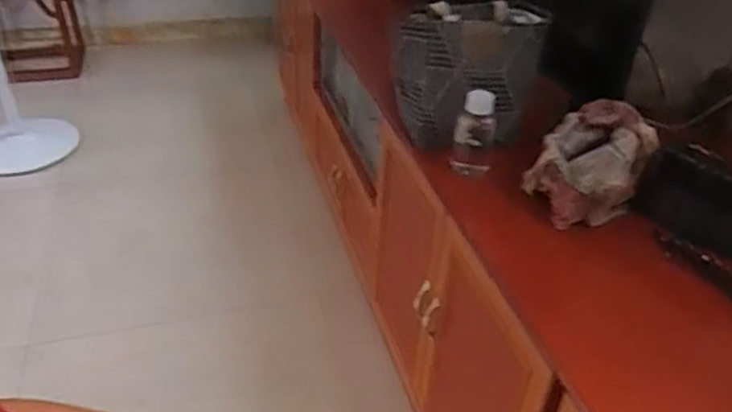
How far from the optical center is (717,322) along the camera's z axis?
0.882 metres

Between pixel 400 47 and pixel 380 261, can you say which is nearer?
pixel 400 47

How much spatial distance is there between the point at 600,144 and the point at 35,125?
6.986 feet

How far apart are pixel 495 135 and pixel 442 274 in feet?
0.929

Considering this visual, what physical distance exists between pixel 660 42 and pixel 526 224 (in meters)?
0.451

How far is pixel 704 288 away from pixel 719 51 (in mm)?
544

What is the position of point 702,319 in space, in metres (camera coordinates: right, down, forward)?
(0.492, 0.166, 0.896)

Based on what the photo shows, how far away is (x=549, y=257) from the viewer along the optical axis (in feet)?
3.433

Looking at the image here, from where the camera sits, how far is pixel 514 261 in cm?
107.9

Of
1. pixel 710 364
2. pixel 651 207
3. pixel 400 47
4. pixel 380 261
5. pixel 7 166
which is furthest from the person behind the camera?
pixel 7 166

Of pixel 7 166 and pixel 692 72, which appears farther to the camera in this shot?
pixel 7 166

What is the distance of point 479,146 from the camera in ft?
3.654

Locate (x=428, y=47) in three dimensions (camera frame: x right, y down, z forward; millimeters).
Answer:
(112, -284, 1102)

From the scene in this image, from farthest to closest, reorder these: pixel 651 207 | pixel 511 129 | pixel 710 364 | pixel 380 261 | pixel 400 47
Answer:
pixel 380 261
pixel 511 129
pixel 400 47
pixel 651 207
pixel 710 364

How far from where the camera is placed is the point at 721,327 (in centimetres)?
87.7

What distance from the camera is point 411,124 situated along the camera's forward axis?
47.00 inches

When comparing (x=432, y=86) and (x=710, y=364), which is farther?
(x=432, y=86)

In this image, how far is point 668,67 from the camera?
1.187 metres

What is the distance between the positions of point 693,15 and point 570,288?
0.584m

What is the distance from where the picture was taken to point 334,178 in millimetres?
1793

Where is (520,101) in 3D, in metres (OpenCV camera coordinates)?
(0.300, -0.202, 1.188)

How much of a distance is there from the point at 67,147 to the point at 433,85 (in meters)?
1.763

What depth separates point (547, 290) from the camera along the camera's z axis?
1.041 meters
